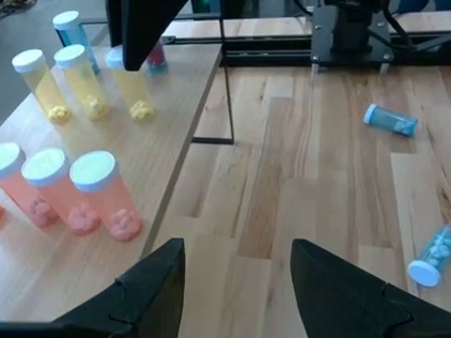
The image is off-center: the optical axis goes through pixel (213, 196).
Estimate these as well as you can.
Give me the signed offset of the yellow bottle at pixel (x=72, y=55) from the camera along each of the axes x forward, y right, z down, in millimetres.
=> (283, -116, -115)
